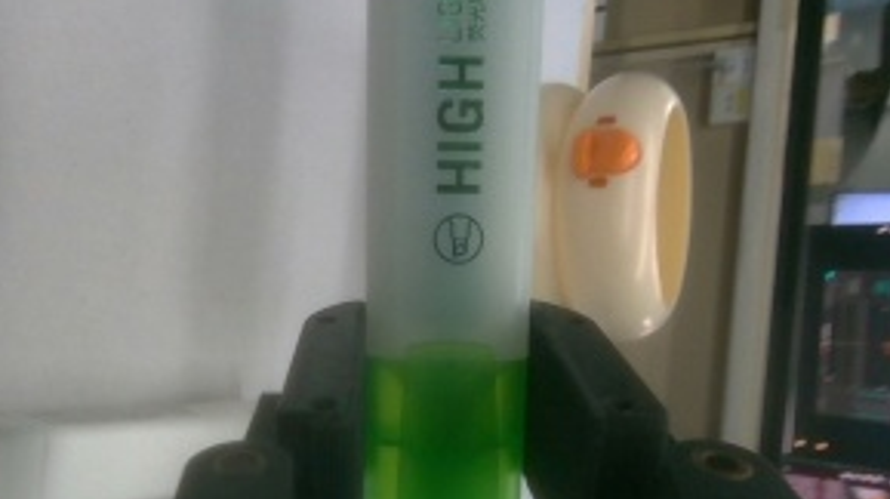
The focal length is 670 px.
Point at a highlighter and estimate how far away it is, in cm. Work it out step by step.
Pixel: (454, 10)
Opposite edges: (366, 275), (529, 279)
Apparent span = sqrt((529 - 366)**2 + (279 - 275)**2) = 163 px
Physical span ~ 2.0 cm
Depth = focal length * physical span / apparent span = 670 * 2.0 / 163 = 8.2 cm
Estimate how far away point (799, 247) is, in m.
0.993
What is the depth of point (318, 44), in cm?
22.4
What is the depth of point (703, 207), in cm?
150.9
